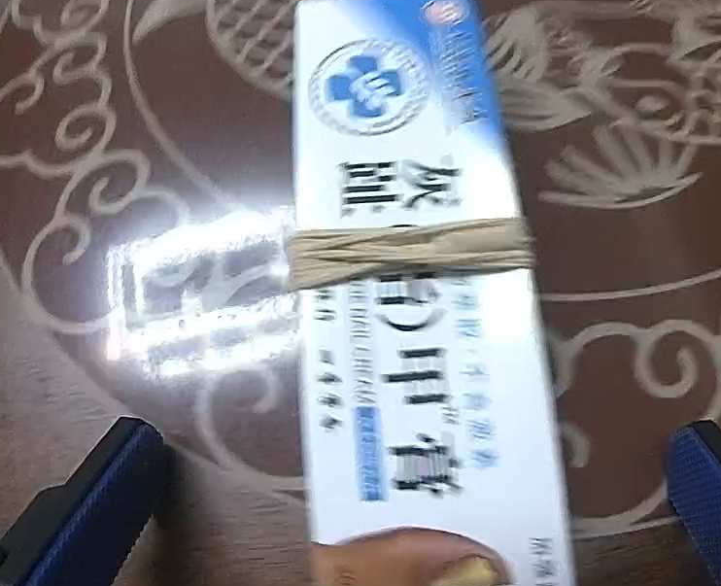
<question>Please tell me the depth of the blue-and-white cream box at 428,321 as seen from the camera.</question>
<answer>0.093 meters.</answer>
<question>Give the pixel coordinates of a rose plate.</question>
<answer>Not in this picture.</answer>
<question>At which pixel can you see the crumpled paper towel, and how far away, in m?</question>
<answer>Crumpled paper towel not found.</answer>
